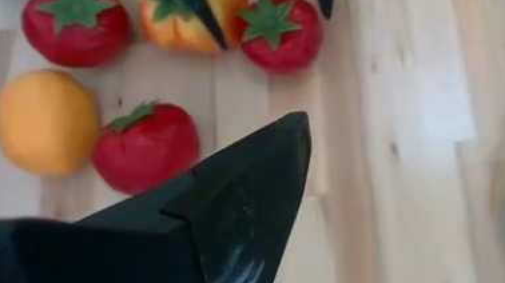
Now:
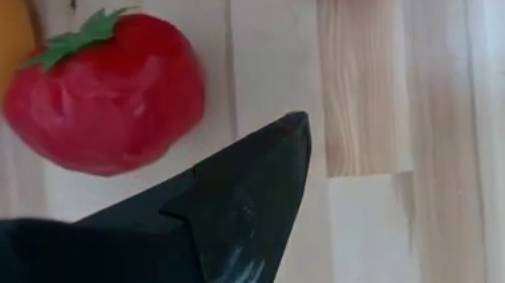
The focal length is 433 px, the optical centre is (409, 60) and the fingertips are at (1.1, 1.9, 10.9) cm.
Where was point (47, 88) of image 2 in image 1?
[118, 141]
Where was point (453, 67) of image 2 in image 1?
[352, 126]
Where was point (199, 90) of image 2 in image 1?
[196, 142]
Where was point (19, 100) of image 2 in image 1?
[102, 149]
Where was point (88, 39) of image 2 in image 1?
[140, 115]
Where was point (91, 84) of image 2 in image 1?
[140, 139]
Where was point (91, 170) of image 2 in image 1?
[133, 189]
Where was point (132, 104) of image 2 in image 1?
[160, 150]
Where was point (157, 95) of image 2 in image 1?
[173, 145]
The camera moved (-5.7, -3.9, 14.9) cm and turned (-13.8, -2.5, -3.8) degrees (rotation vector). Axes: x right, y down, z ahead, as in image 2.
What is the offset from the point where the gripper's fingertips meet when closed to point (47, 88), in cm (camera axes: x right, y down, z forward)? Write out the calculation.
In image 1: (118, 141)
Lens distortion: small
With the camera's turn undone = (118, 141) rotated by (13.8, 2.5, 3.8) degrees = (146, 17)
Disparity in x = 146 - 47 = 99 px
Pixels from centre = 146 - 409 = -263 px
Depth = (focal length * move right - pixels from centre * move ahead) / disparity = (433 * (-5.7) - (-263) * 14.9) / 99 = (-2468.1 - (-3918.7)) / 99 = 1450.6 / 99 = 14.7 cm
Right of the camera ≈ -12.5 cm
Down from the camera ≈ 1.0 cm
Offset = (right, down, depth) - fingertips = (-12.5, 1.0, 14.7) - (1.1, 1.9, 10.9) = (-13.6, -0.9, 3.8) cm
Between the fingers? no
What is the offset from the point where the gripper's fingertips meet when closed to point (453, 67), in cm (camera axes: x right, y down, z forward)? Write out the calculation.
In image 1: (352, 126)
Lens distortion: small
With the camera's turn undone = (352, 126) rotated by (13.8, 2.5, 3.8) degrees = (371, 18)
Disparity in x = 371 - 453 = -82 px
Pixels from centre = 371 - 409 = -38 px
Depth = (focal length * move right - pixels from centre * move ahead) / disparity = (433 * (-5.7) - (-38) * 14.9) / (-82) = (-2468.1 - (-566.2)) / (-82) = -1901.9 / (-82) = 23.2 cm
Right of the camera = (x - centre x) * depth / focal length = (453 - 409) * 23.2 / 433 = 2.4 cm
Down from the camera = (y - centre y) * depth / focal length = (67 - 60) * 23.2 / 433 = 0.4 cm
Offset = (right, down, depth) - fingertips = (2.4, 0.4, 23.2) - (1.1, 1.9, 10.9) = (1.3, -1.5, 12.3) cm
Between the fingers? no
